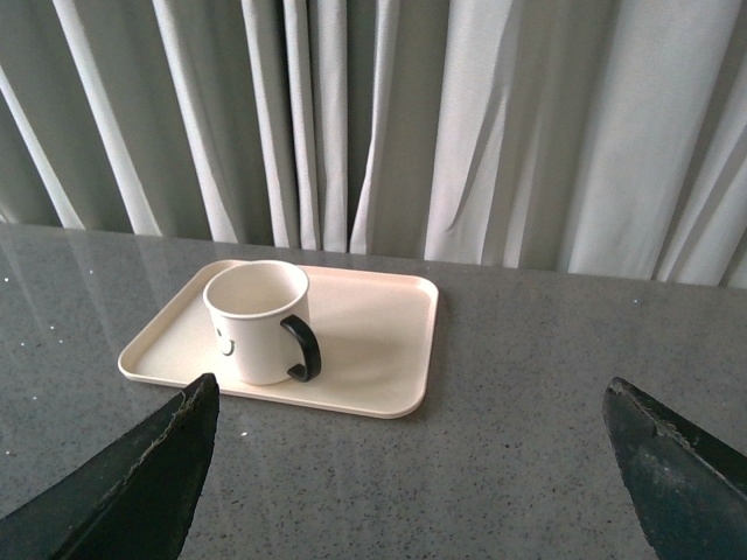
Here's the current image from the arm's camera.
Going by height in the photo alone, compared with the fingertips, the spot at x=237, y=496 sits lower.
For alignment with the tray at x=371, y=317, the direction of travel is left.
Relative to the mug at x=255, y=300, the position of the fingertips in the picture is lower.
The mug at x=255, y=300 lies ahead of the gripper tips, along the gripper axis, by 32.3 centimetres.
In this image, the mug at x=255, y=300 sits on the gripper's left.
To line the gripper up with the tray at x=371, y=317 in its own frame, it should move 1.2 centimetres left and 22.7 centimetres down.
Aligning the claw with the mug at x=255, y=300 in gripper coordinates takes 12.9 centimetres left and 17.9 centimetres down.
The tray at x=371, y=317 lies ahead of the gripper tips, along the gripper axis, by 36.3 centimetres.
